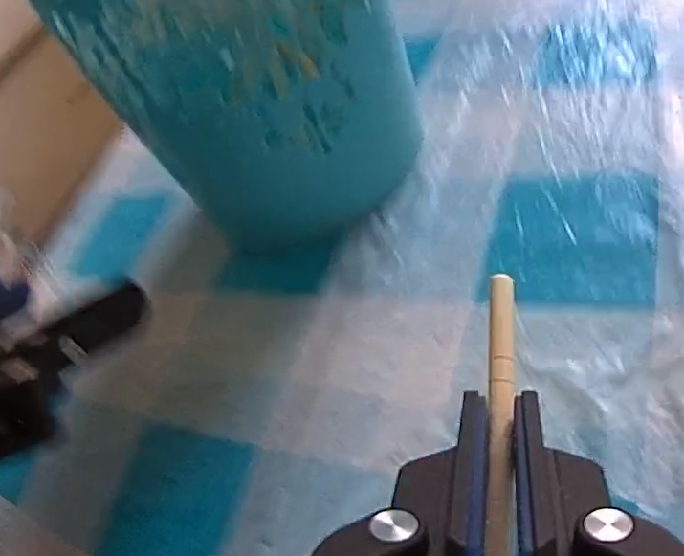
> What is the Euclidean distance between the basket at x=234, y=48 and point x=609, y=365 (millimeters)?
137 millimeters
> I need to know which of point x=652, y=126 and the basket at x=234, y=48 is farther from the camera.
It would be point x=652, y=126.
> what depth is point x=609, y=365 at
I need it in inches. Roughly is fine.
Close to 6 inches.
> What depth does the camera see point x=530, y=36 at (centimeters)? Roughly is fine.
It's 26 centimeters away.
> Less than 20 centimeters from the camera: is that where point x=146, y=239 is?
No
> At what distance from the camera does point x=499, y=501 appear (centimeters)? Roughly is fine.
11 centimeters, roughly.
